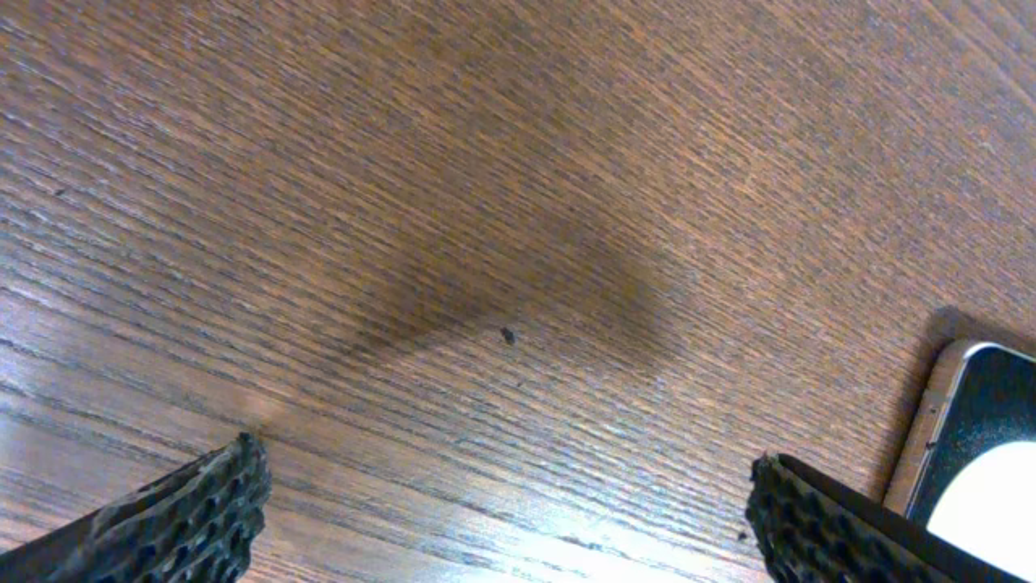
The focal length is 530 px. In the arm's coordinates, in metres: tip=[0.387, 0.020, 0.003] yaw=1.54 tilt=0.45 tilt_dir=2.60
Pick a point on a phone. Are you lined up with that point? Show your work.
Phone: at (962, 488)
Spot straight below the gripper: (497, 449)
Offset right in the image ≈ 0.120 m
Offset up in the image ≈ -0.018 m
Image right, in the arm's axes = (cos(yaw), sin(yaw)) = (cos(1.54), sin(1.54)) = (0.031, 1.000)
Image up, in the arm's axes = (-sin(yaw), cos(yaw)) = (-1.000, 0.031)
Move = offset right · image right + offset up · image up = 0.120 · (0.031, 1.000) + (-0.018) · (-1.000, 0.031) = (0.022, 0.119) m
Goal = tip + move = (0.387, 0.020) + (0.022, 0.119) = (0.409, 0.139) m
Length of the move = √(0.022² + 0.119²) = 0.121 m
Lined up (within 0.02 m)? 0.121 ≥ 0.02, so no
